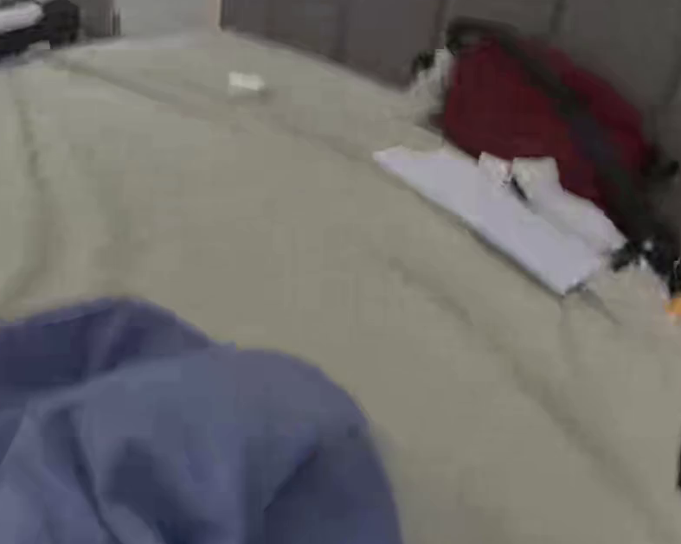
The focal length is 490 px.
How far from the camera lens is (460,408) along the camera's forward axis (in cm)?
25.3

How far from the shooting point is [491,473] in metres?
0.23

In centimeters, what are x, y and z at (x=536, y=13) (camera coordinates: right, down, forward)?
(27.4, -33.9, 58.2)

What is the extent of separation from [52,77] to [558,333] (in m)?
0.66

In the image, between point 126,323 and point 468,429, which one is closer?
point 126,323

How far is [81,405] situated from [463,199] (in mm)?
396

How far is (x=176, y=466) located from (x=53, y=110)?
499 millimetres

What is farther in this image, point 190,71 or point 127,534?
point 190,71

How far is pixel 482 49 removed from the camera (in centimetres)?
55.8

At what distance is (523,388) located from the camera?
0.922 ft

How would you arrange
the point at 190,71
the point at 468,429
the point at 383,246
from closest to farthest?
the point at 468,429, the point at 383,246, the point at 190,71

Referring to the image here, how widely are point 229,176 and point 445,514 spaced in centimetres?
29.8

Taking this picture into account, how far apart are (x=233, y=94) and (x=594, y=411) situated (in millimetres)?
494

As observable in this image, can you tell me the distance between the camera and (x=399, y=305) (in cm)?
30.8

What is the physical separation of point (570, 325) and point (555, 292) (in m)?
0.04

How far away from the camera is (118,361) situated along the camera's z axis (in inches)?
7.92

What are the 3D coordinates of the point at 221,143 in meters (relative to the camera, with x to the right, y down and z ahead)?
(-0.103, -0.122, 0.445)

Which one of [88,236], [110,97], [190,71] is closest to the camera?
[88,236]

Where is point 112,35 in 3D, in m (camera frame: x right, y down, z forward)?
(-1.220, -1.488, 2.563)

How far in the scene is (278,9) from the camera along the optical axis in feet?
2.75

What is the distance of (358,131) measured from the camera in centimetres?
54.1

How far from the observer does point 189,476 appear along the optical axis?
0.369ft
